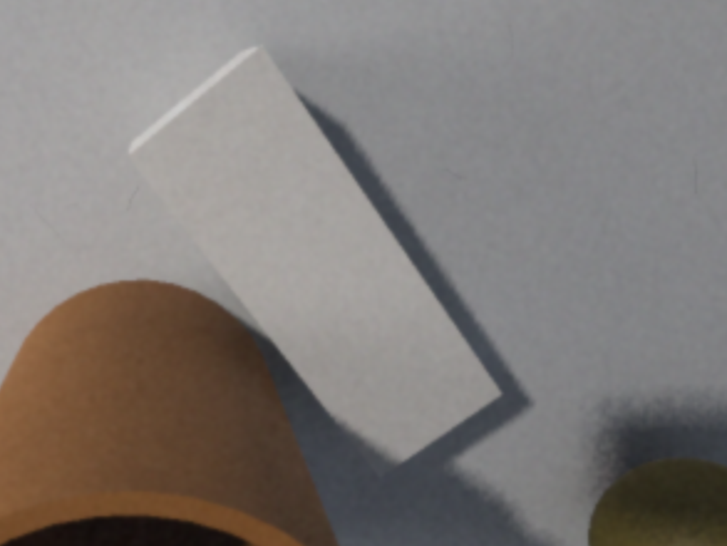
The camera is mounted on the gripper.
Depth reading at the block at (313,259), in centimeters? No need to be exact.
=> 16 cm.
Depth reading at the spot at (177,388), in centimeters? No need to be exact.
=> 12 cm.
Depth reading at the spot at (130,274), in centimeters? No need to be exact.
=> 18 cm.
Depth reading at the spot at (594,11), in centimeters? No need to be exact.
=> 20 cm.
